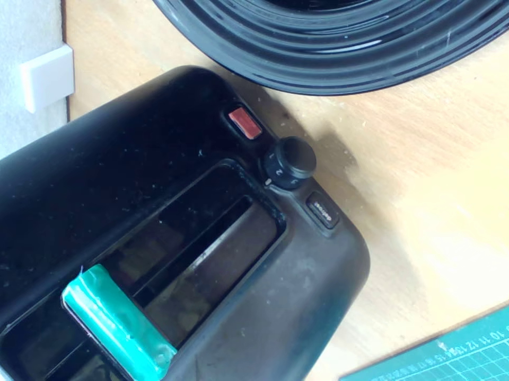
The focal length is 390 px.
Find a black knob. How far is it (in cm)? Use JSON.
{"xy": [289, 162], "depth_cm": 26.7}
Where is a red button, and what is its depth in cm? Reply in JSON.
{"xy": [240, 117], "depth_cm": 28.6}
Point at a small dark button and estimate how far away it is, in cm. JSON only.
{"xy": [320, 205], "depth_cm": 28.8}
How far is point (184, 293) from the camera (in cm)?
21.0
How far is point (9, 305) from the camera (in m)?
0.171
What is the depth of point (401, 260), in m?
0.332
